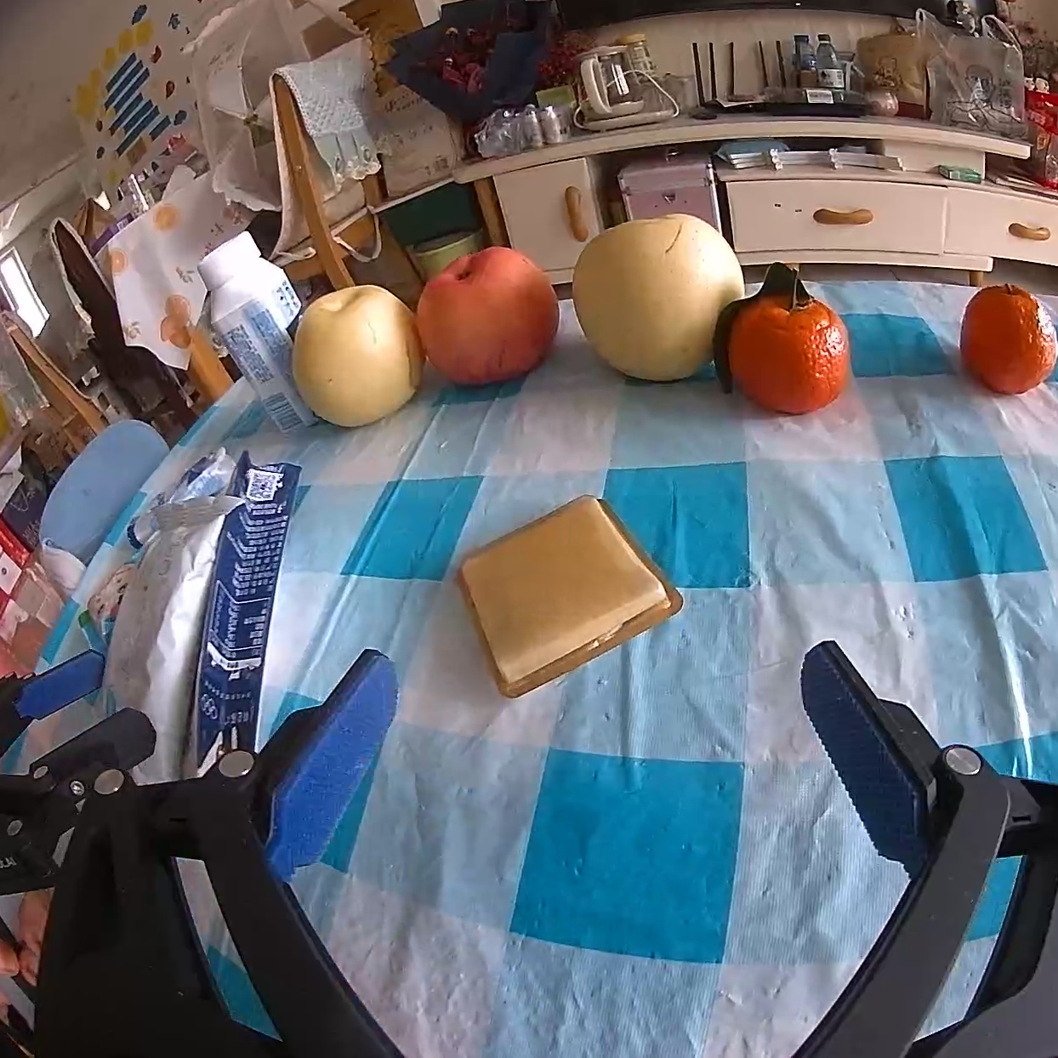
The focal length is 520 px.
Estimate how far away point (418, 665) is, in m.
0.166
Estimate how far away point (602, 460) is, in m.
0.214
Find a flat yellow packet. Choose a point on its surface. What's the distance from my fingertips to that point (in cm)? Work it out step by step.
Where the fingertips would meet: pixel (601, 651), depth: about 12.9 cm
Flat yellow packet: pixel (564, 608), depth: about 15.7 cm
Ahead = object depth - fingertip depth = 15.7 - 12.9 = 2.8 cm
Right of the fingertips: about -1.1 cm
Down from the fingertips: about -0.6 cm
Total distance = sqrt(ahead^2 + right^2 + down^2) = sqrt(2.8^2 + (-1.1)^2 + (-0.6)^2) = 3.1 cm
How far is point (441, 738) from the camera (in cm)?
14.5
